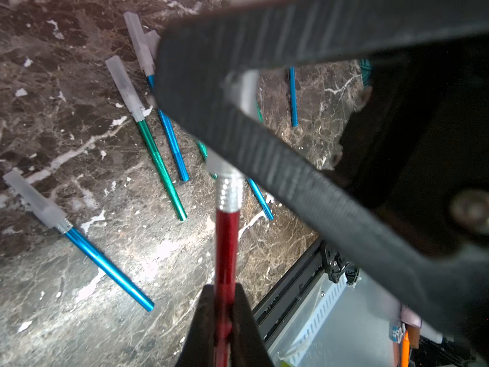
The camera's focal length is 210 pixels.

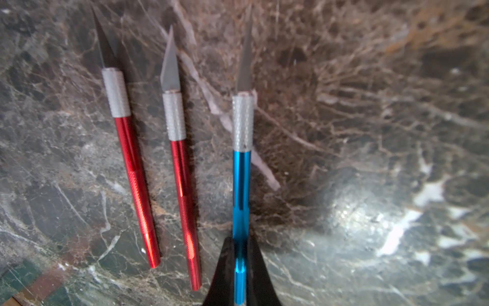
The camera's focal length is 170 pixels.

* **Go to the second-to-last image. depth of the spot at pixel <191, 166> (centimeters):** 21.0
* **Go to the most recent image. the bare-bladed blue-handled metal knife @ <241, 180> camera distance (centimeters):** 7.8
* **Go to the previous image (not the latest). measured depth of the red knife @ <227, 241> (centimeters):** 6.4
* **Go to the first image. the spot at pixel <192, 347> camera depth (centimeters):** 6.1
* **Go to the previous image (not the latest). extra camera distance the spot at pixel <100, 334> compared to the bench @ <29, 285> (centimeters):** 2.9
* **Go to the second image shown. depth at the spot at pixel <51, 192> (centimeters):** 13.1
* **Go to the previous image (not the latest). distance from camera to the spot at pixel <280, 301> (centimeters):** 30.7
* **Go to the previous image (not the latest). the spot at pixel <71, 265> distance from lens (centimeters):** 14.1
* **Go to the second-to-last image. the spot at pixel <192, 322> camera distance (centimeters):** 7.1
